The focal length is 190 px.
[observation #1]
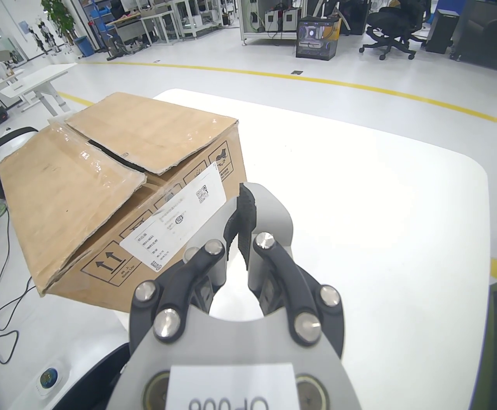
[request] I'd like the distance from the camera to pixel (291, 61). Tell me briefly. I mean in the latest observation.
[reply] The depth of pixel (291, 61) is 2339 mm.
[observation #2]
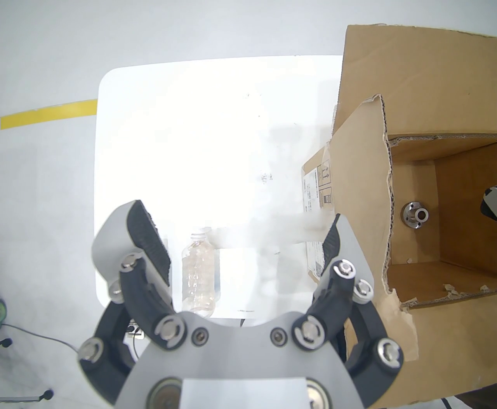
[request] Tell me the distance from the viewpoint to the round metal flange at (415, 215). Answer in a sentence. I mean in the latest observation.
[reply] The camera is separated from the round metal flange at (415, 215) by 368 mm.
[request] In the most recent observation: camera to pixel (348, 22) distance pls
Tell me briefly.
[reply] From the lens, pixel (348, 22) is about 1003 mm away.
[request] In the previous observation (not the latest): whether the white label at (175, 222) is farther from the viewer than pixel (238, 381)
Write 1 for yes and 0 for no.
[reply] 1
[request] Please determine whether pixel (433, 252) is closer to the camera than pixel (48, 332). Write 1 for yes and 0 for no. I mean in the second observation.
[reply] 1
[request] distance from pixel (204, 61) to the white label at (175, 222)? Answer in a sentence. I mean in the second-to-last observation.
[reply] The vector from pixel (204, 61) to the white label at (175, 222) has a length of 3406 mm.
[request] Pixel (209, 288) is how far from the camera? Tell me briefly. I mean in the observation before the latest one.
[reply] The camera depth at pixel (209, 288) is 82 mm.
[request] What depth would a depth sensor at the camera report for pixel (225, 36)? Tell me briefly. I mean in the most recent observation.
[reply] Pixel (225, 36) appears at a camera distance of 1032 mm.
